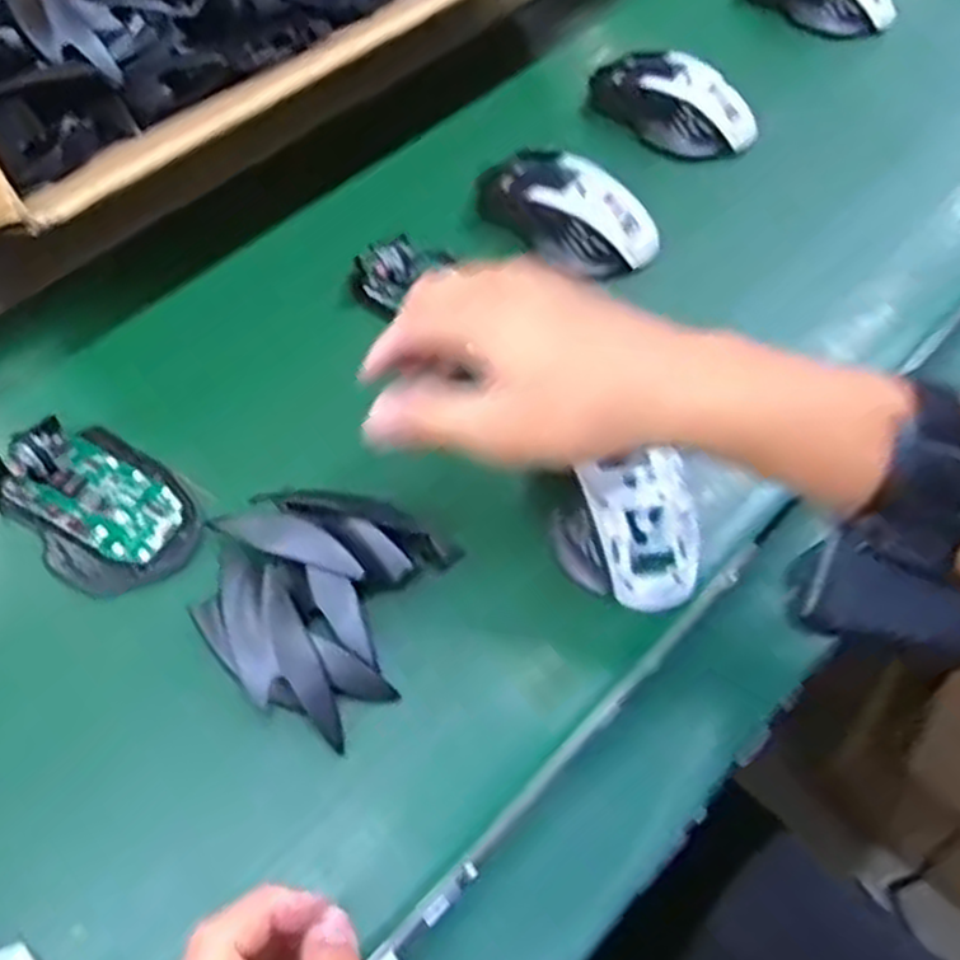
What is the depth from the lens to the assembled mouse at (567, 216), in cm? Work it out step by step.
Edge pixels: (496, 163), (648, 266)
Actual span across the view ≈ 11.5 cm
Apparent span = √((648 - 496)² + (266 - 163)²) = 184 px
Focal length ≈ 980 px
Depth = focal length × actual span / apparent span = 980 × 11.5 / 184 = 61.2 cm
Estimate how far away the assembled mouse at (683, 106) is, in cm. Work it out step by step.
Edge pixels: (610, 61), (746, 152)
Actual span across the view ≈ 11.4 cm
Apparent span = √((746 - 610)² + (152 - 61)²) = 164 px
Depth = focal length × actual span / apparent span = 980 × 11.4 / 164 = 68.1 cm
